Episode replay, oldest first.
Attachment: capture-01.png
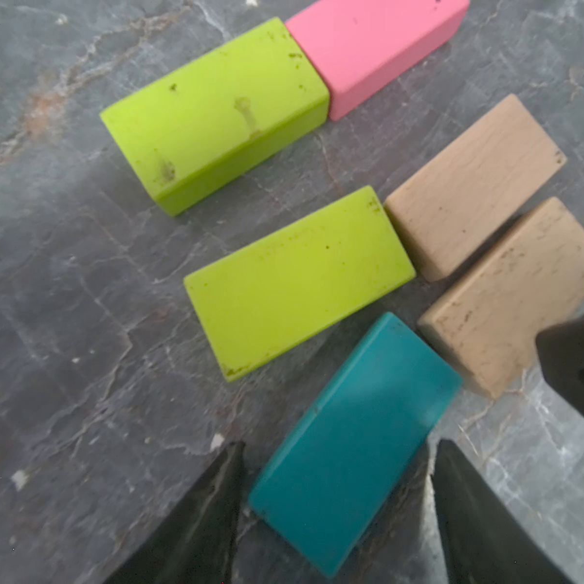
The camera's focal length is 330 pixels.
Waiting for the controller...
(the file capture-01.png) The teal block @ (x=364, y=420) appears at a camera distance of nine centimetres.
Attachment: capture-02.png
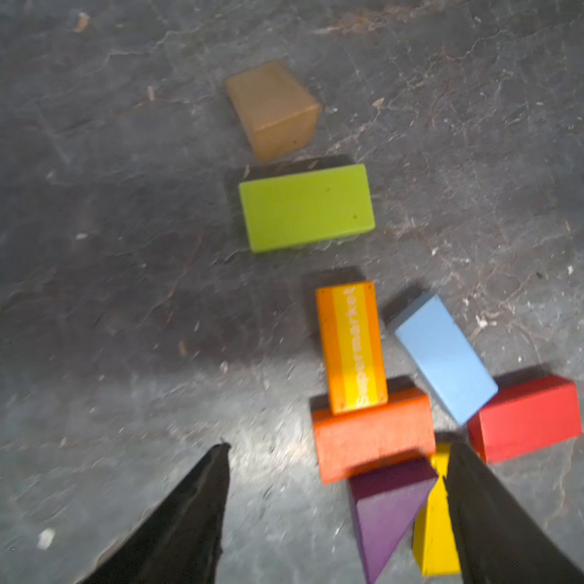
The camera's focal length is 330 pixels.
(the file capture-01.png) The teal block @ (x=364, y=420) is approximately three centimetres in width.
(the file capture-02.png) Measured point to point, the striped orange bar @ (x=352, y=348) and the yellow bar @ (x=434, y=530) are ten centimetres apart.
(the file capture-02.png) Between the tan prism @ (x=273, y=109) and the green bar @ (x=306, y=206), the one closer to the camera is the tan prism.
